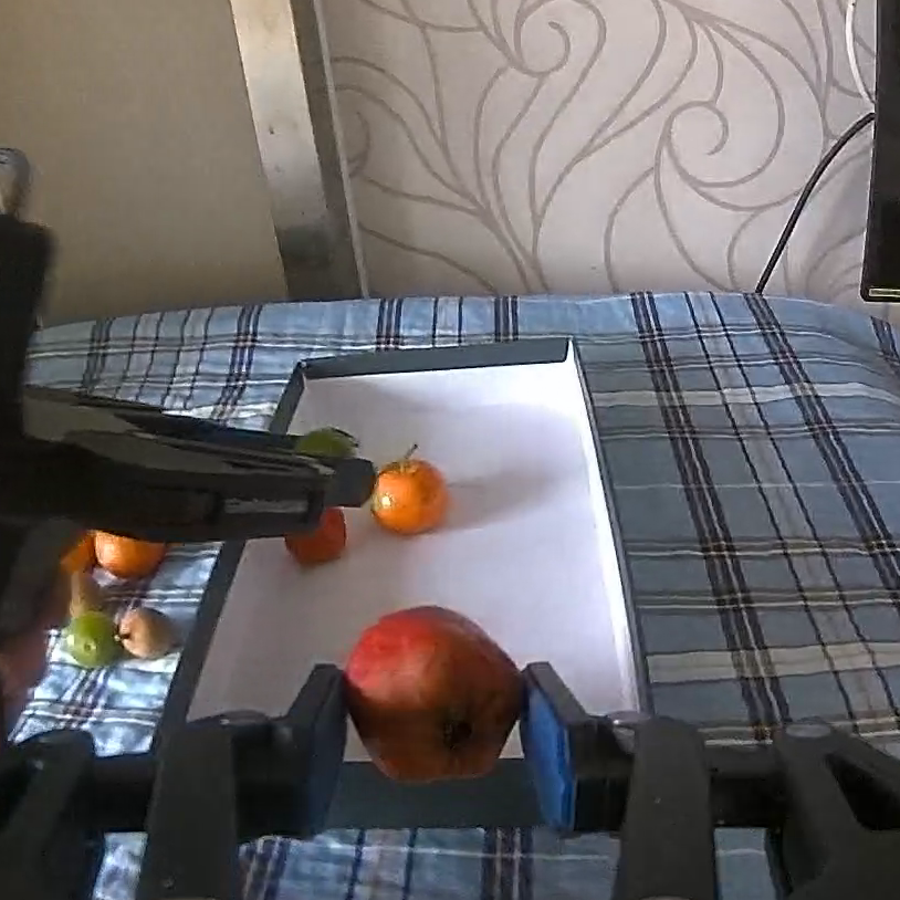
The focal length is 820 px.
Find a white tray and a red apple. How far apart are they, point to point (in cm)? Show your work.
White tray: at (527, 558), depth ≈ 38.7 cm
Red apple: at (436, 699), depth ≈ 13.1 cm
Gap across the image ≈ 4.6 cm
Depth gap = 38.7 − 13.1 = 25.6 cm
Straight-line distance = √(gap across the image² + depth gap²) = √(4.6² + 25.6²) = 26.0 cm
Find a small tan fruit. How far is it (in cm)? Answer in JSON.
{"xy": [147, 634], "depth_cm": 35.9}
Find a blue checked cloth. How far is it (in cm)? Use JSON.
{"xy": [829, 554], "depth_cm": 36.5}
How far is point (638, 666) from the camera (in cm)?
28.5
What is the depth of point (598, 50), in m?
0.60
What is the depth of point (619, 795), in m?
0.09
